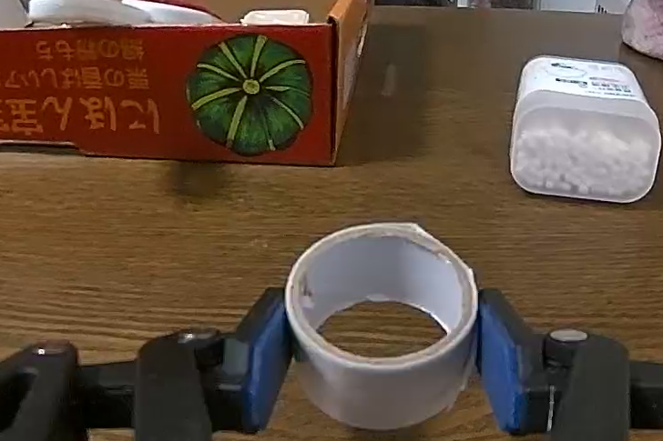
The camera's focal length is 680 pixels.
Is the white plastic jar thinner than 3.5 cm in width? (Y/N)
N
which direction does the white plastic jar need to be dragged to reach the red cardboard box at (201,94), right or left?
left
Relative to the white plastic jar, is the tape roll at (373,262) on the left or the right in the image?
left
